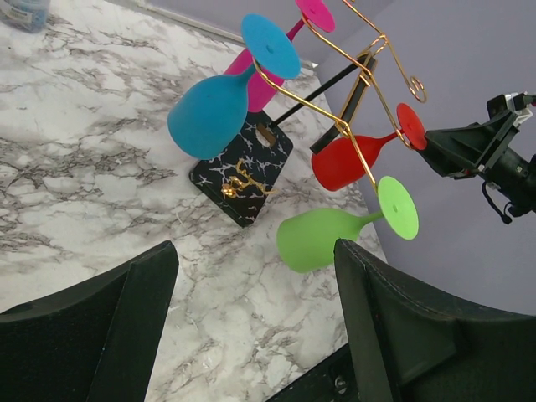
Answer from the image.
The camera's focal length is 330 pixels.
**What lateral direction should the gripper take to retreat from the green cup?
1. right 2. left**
2.

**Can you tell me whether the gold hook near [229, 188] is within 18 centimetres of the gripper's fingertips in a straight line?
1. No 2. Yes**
1.

